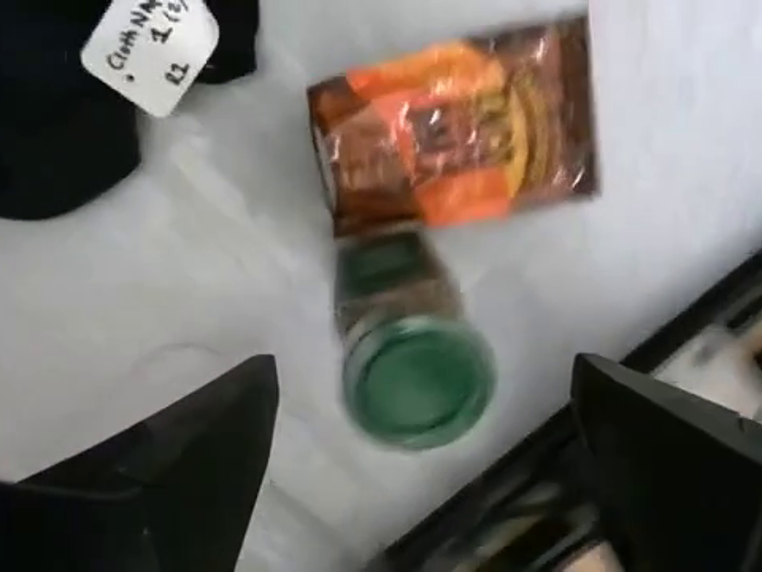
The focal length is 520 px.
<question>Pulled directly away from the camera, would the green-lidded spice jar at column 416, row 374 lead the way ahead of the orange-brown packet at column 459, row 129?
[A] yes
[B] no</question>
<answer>B</answer>
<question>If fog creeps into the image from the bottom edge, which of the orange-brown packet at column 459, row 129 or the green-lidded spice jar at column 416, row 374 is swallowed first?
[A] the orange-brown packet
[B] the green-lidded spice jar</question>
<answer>B</answer>
